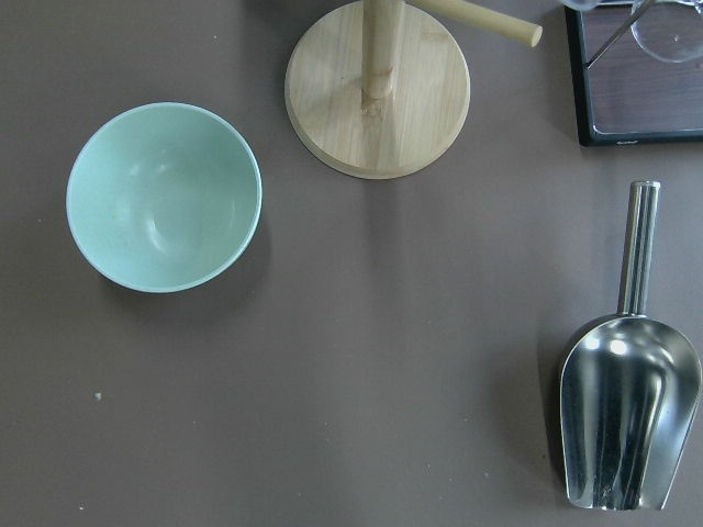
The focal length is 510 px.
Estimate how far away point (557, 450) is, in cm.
38.4
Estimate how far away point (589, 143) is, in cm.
40.6
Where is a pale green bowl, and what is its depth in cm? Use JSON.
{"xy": [166, 197], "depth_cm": 39.4}
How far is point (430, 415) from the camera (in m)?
0.387
